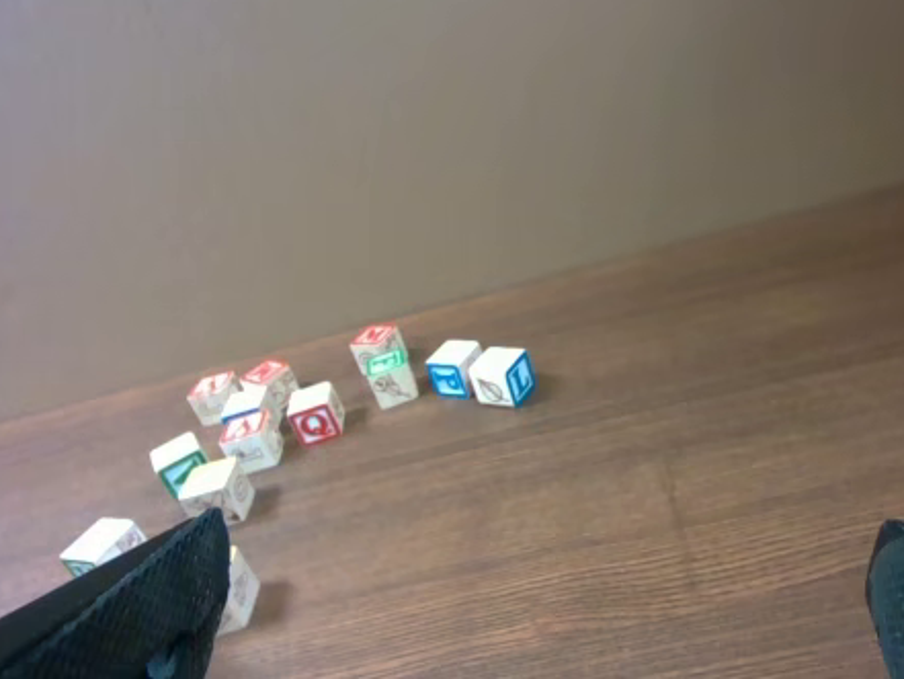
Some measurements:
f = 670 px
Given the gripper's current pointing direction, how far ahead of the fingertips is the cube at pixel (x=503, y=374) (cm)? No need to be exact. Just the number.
32
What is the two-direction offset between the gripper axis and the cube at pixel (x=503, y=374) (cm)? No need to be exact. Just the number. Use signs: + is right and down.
-3, 15
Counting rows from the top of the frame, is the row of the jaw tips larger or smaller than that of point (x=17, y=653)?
smaller
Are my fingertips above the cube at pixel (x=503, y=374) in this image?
no
